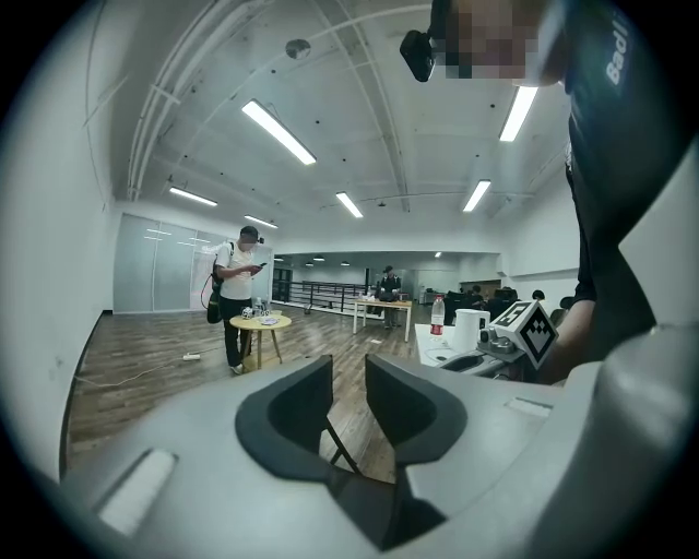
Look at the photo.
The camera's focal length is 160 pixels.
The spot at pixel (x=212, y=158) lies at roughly 8.3 feet from the camera.
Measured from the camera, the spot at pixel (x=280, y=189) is 13.5 feet away.
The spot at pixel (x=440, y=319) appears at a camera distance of 3.2 feet.
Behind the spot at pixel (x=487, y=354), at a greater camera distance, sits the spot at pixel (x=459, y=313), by 2.1 feet.
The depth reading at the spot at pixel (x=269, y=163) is 9.8 feet.
